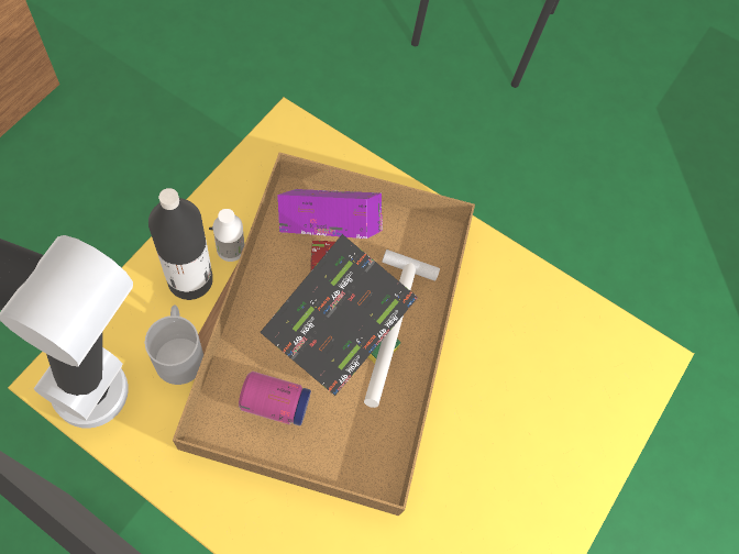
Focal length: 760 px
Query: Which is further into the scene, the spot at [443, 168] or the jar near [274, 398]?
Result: The spot at [443, 168].
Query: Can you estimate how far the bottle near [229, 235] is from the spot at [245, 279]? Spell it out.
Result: Eleven centimetres.
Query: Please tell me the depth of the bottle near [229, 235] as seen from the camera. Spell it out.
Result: One hundred thirty-nine centimetres.
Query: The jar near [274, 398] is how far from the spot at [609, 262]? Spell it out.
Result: One hundred forty-seven centimetres.
